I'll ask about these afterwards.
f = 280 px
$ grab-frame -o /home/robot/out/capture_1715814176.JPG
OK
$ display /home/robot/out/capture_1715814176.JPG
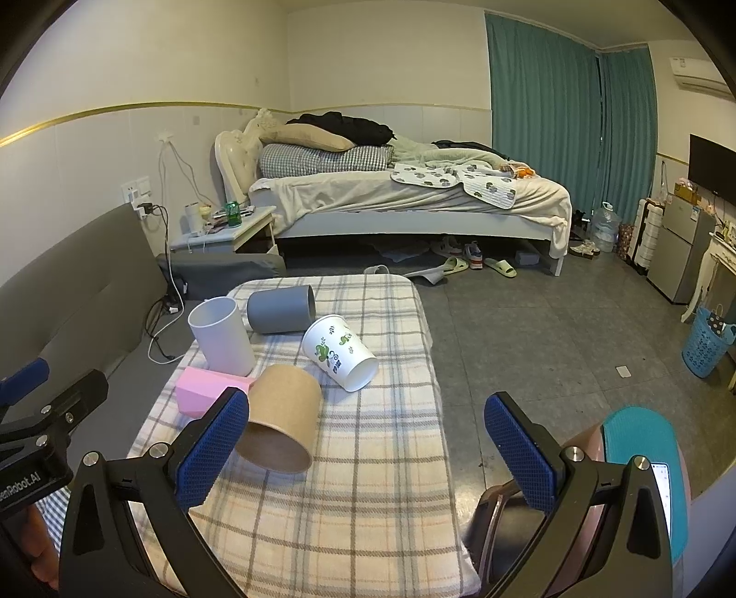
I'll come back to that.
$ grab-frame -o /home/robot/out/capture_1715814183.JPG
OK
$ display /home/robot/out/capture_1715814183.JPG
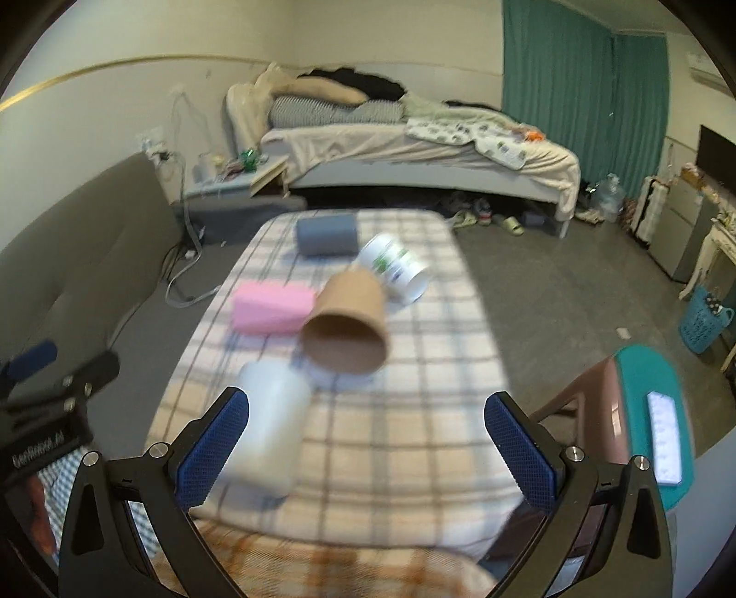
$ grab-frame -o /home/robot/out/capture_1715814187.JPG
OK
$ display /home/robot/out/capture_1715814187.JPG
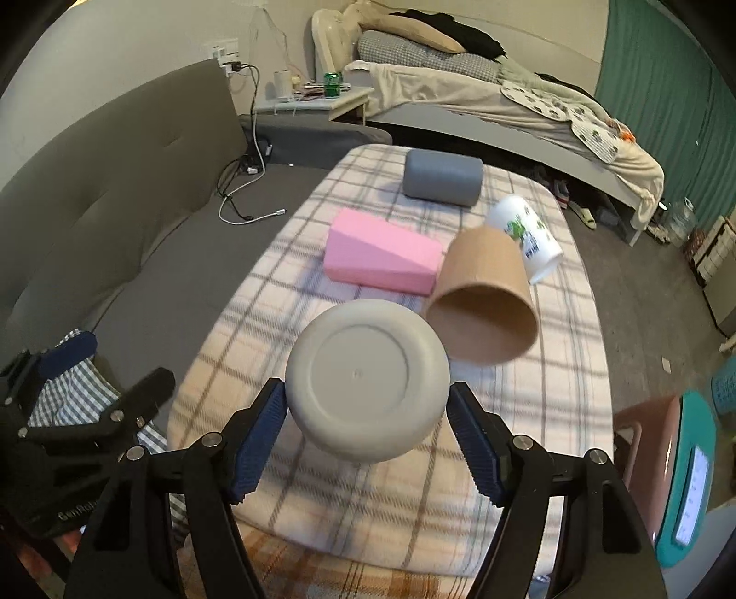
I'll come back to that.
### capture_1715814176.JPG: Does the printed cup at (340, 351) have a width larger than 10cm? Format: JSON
{"answer": false}

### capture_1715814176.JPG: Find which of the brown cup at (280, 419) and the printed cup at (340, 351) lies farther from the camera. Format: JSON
{"answer": "printed cup"}

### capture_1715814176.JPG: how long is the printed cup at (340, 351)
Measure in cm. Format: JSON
{"answer_cm": 10.2}

